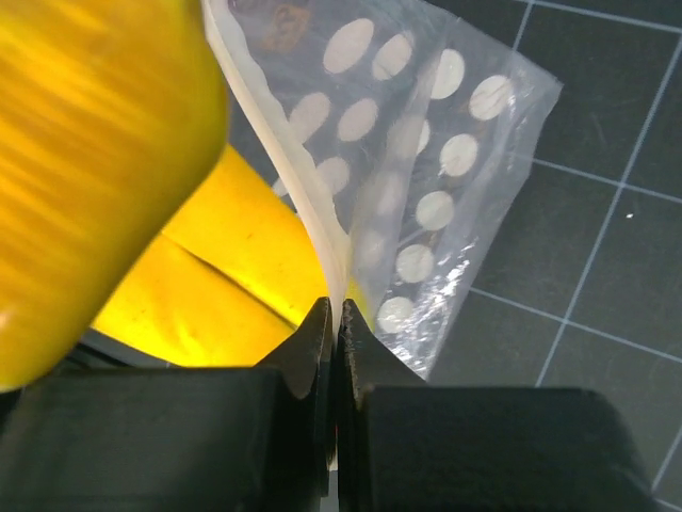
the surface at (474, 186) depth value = 12.3 in
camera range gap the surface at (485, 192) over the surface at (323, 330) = 8.1 in
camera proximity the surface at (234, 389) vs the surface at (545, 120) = the surface at (234, 389)
